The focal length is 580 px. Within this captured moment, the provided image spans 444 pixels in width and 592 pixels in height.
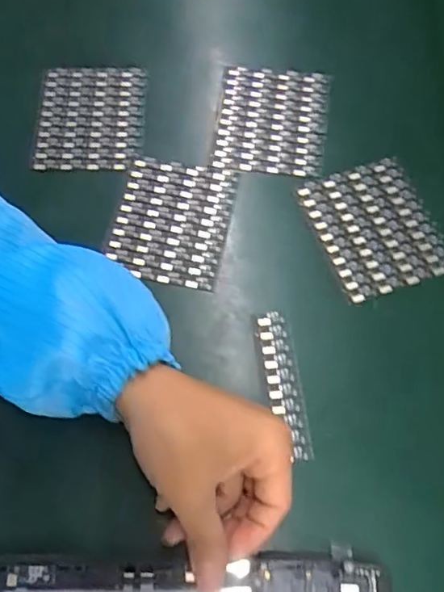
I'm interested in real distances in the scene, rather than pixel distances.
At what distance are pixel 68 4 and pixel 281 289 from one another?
0.390m

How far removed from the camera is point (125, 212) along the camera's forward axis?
1.413 feet

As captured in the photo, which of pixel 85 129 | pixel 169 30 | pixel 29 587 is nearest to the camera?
pixel 29 587

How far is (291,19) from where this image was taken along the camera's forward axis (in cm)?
85.7

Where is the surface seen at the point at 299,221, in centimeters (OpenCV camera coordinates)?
(5.6, -5.2, 42.9)

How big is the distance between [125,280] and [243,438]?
0.119m

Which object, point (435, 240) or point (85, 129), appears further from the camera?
point (85, 129)

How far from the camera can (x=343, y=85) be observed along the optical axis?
109.0cm

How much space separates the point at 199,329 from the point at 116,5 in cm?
35.5

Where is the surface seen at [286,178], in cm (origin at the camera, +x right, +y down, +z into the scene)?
(4.8, -8.6, 44.7)

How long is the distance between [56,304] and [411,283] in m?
0.246

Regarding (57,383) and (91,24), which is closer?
(57,383)

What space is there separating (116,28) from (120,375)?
418mm

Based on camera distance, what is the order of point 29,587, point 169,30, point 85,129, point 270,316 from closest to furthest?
1. point 29,587
2. point 270,316
3. point 85,129
4. point 169,30

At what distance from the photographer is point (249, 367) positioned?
0.376m

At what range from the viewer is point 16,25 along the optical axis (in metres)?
0.623

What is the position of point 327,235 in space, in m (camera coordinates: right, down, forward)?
(0.074, -0.041, 0.421)

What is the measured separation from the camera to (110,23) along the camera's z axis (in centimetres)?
57.9

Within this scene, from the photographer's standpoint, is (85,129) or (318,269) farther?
(85,129)

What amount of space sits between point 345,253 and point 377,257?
0.023 m

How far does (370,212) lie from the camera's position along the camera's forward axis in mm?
434

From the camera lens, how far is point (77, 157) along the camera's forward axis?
451 millimetres

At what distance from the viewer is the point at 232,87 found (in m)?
0.484
